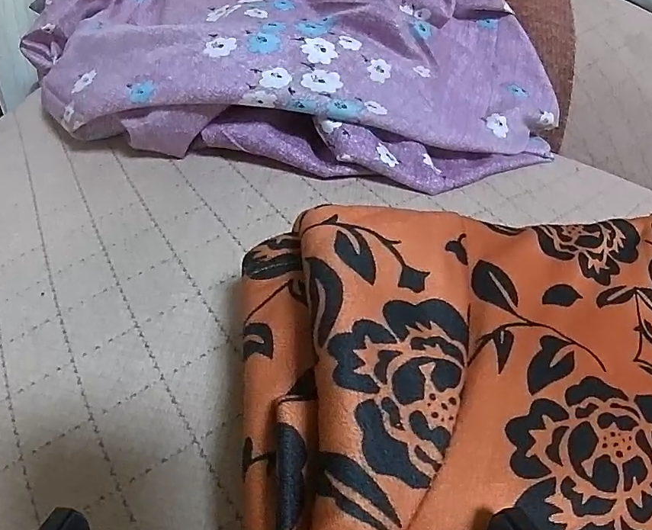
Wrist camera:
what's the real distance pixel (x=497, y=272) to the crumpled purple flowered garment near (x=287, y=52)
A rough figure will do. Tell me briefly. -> Straight line: 21 cm.
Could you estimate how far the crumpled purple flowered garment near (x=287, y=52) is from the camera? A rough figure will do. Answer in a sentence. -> The camera is 30 cm from the crumpled purple flowered garment near (x=287, y=52).
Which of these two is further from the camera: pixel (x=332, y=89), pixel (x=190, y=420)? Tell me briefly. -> Pixel (x=332, y=89), I'd say.
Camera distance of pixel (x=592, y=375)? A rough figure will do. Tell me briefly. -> 14 cm from the camera.
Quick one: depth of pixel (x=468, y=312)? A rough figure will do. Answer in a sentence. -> The depth is 16 cm.
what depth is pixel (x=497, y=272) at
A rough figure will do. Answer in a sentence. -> It's roughly 18 cm from the lens.
